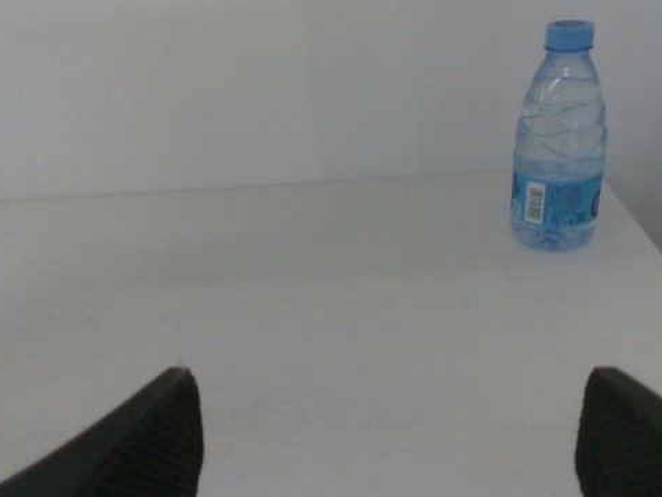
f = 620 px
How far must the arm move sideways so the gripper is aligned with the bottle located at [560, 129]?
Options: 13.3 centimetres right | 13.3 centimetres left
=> 13.3 centimetres right
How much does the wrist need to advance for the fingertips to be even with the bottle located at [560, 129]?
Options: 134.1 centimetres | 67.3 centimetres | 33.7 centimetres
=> 33.7 centimetres
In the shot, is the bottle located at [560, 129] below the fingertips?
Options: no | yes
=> no
